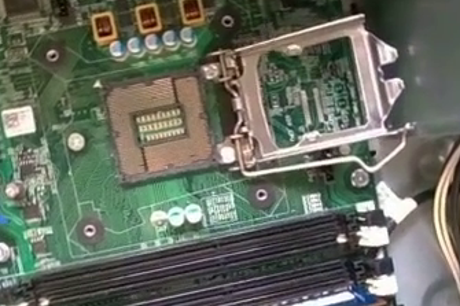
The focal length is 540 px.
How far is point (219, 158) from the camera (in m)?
0.230
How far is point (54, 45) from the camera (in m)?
0.226
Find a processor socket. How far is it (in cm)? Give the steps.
Pixel: (164, 126)
Endpoints: (149, 79), (169, 174)
Span in pixels = √((169 - 149)² + (174 - 79)²) = 97 px
Real span ≈ 4.0 cm
Depth = focal length · real span / span in pixels = 540 · 4.0 / 97 = 22.3 cm
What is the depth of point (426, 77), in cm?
18.9
